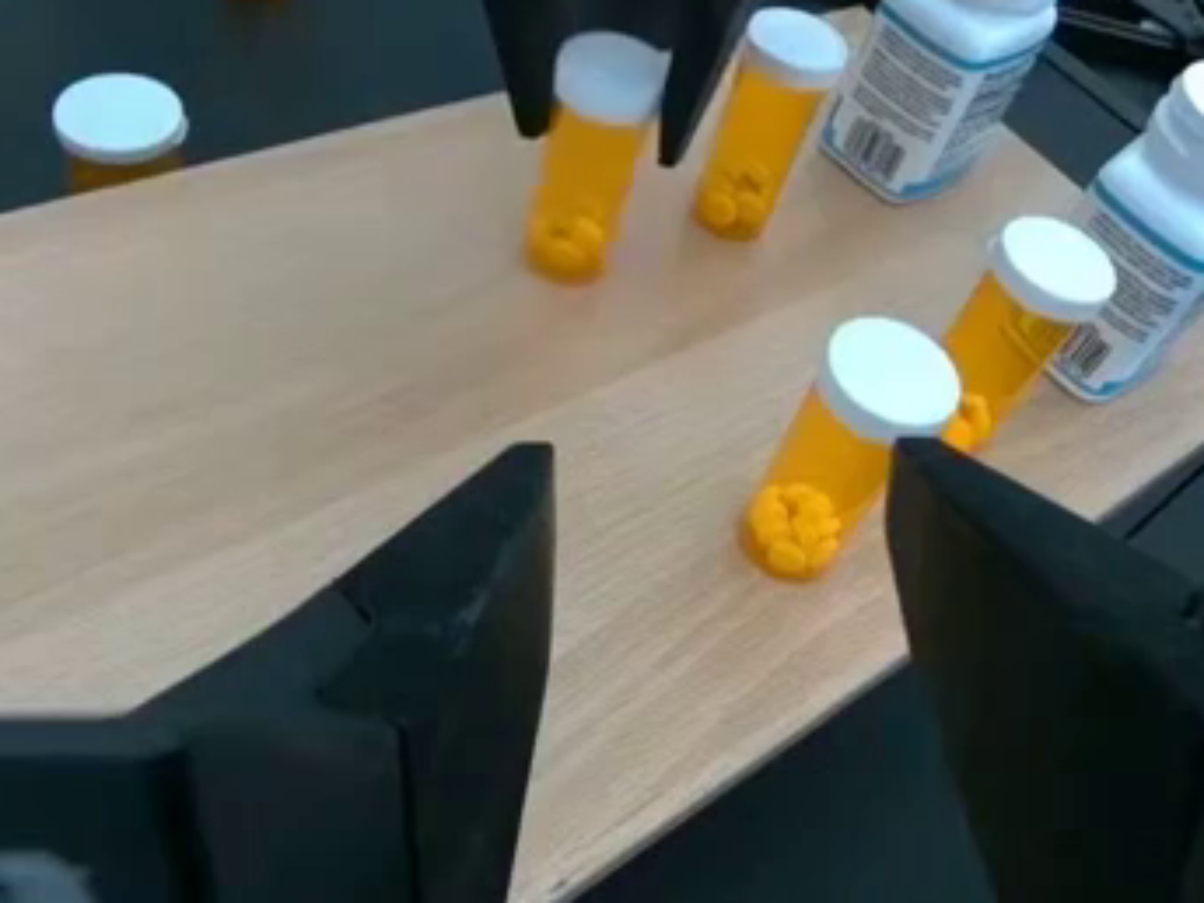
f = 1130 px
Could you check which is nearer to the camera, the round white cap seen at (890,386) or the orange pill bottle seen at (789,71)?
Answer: I'd say the round white cap.
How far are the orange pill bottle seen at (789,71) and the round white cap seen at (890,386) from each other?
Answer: 99mm
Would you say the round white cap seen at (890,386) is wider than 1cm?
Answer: yes
